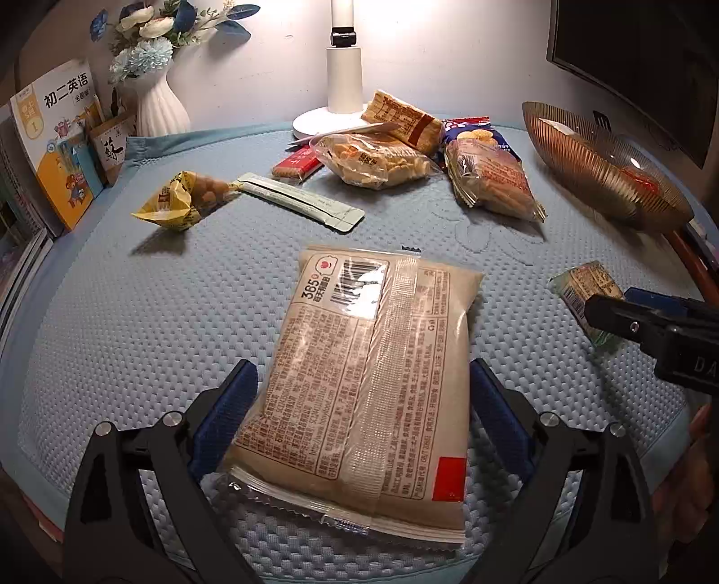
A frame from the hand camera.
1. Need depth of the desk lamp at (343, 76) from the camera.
Looks like 0.282 metres.
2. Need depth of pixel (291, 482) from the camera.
Looks like 0.078 metres.
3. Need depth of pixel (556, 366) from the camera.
Looks like 0.119 metres.
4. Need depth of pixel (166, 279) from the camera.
Looks like 0.164 metres.
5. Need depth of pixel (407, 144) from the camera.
Looks like 0.225 metres.
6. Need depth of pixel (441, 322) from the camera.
Looks like 0.116 metres.
